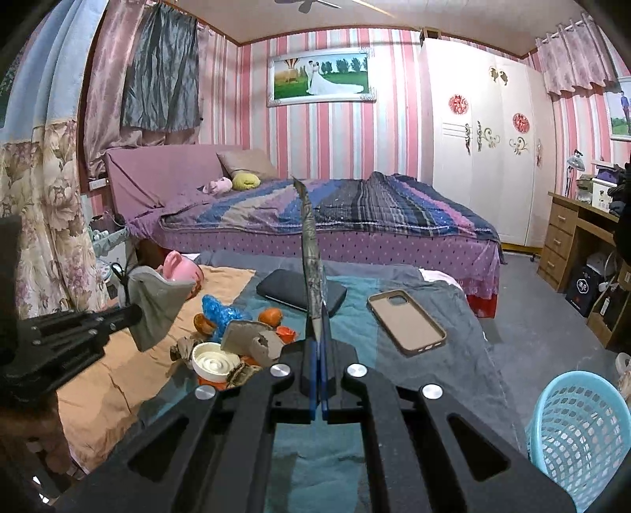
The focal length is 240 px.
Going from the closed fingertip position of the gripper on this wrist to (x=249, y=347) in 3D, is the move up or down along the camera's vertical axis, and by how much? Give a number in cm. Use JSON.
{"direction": "down", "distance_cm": 6.7}

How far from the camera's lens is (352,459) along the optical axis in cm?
16.4

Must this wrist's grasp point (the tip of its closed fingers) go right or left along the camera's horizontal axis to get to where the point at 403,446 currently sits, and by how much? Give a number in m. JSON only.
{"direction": "right", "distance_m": 0.021}

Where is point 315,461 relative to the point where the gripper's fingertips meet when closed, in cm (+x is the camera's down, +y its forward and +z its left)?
(14.8, 3.6, 0.2)

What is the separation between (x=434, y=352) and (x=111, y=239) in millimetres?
1610

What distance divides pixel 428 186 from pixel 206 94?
100.32 inches

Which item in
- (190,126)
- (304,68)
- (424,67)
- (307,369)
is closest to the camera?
(307,369)

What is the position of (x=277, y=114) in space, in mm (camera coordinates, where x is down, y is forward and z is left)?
(-1811, 2631, 480)

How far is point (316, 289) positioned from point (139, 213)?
1.859 m

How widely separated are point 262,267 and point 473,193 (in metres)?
2.240

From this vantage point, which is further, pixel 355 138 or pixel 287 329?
pixel 355 138

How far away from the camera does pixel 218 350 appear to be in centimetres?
27.3

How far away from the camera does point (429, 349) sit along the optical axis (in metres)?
0.287

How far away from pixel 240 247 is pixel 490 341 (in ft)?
4.246

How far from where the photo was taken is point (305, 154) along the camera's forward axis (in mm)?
2772

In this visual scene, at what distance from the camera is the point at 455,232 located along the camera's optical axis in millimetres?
854

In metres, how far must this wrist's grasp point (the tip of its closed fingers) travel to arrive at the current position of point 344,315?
0.266

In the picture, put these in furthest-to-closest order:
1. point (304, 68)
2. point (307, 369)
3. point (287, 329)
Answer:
point (304, 68) → point (287, 329) → point (307, 369)

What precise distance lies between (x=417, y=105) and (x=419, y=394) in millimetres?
3049

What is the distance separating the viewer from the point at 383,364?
28.0cm

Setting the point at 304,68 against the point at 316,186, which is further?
the point at 304,68

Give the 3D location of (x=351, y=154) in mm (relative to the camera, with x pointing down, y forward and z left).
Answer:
(-1232, 2651, -409)

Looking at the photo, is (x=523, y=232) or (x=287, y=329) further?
(x=523, y=232)

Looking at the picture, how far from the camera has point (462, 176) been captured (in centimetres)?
189.8

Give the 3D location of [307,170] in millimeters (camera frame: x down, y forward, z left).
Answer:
(-1083, 2844, 103)

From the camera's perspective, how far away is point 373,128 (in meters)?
2.470

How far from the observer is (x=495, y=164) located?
1748 millimetres
